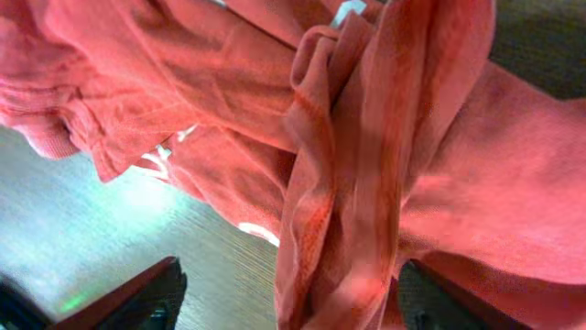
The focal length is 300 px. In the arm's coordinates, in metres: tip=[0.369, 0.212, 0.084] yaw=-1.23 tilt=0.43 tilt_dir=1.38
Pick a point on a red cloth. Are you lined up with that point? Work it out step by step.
Red cloth: pixel (426, 115)
Going straight down, the gripper lands at: (311, 243)
Offset right in the picture ≈ 0.037 m
Offset up in the picture ≈ 0.050 m
Picture right, in the arm's axes = (cos(yaw), sin(yaw)) = (cos(-1.23), sin(-1.23)) = (0.334, -0.942)
Picture up, in the arm's axes = (-sin(yaw), cos(yaw)) = (0.942, 0.334)
Move = offset right * picture right + offset up * picture up = 0.037 * (0.334, -0.942) + 0.050 * (0.942, 0.334) = (0.059, -0.018) m
Target = tip + move = (0.369, 0.212) + (0.059, -0.018) = (0.428, 0.194) m
Length of the move = sqrt(0.059^2 + (-0.018)^2) = 0.062 m
Lined up (within 0.02 m)? 0.062 >= 0.02, so no
